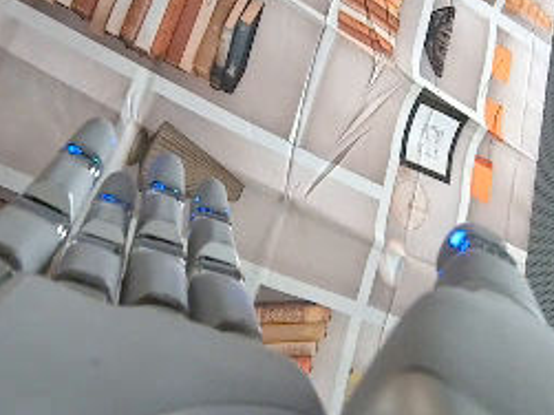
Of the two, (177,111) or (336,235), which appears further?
(336,235)

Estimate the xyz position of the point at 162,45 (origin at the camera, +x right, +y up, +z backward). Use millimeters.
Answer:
(-130, 169, -536)

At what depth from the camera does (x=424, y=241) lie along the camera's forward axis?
699 mm

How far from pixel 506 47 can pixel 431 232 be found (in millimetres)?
338

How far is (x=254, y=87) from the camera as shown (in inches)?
23.19

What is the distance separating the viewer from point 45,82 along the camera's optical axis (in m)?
0.472

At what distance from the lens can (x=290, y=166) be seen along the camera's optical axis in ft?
1.985

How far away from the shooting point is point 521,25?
0.840m

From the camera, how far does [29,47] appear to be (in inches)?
18.31

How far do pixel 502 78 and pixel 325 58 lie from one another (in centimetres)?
34.4

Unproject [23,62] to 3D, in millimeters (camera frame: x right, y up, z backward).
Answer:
(-249, 131, -461)

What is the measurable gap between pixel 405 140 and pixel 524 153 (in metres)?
0.247

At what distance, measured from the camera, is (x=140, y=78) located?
0.520m

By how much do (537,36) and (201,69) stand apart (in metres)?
0.623

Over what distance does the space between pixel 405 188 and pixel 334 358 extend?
0.773 feet

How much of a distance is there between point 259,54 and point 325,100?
105 mm

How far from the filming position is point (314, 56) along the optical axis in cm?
63.1

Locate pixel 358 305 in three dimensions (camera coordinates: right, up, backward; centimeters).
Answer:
(10.4, -11.6, -64.3)

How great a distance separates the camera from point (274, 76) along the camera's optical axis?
0.603 meters
